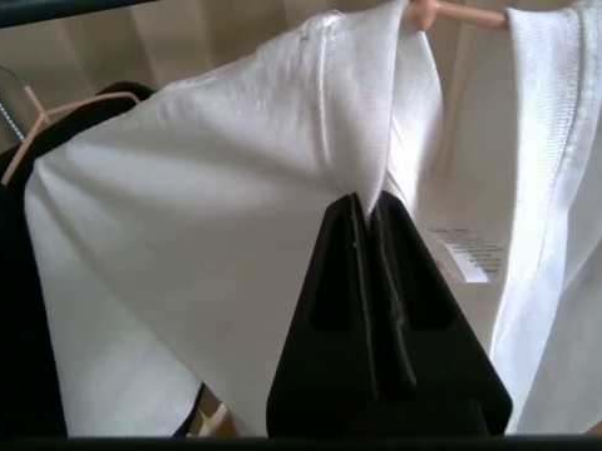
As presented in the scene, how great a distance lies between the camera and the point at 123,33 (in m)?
0.526

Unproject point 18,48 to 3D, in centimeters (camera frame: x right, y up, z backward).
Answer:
(-32.5, 20.5, -49.0)

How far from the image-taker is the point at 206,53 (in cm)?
59.2

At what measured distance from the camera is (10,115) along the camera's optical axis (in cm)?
52.9

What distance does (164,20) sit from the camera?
0.538 meters

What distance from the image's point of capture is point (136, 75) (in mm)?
569

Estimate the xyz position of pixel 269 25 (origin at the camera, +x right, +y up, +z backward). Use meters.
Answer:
(-0.047, 0.296, -0.603)

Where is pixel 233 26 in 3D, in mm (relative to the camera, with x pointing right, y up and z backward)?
(-94, 283, -582)

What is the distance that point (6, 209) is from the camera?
292 millimetres

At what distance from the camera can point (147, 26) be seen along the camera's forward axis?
0.534 meters

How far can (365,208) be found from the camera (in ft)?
0.400

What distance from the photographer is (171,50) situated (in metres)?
0.568
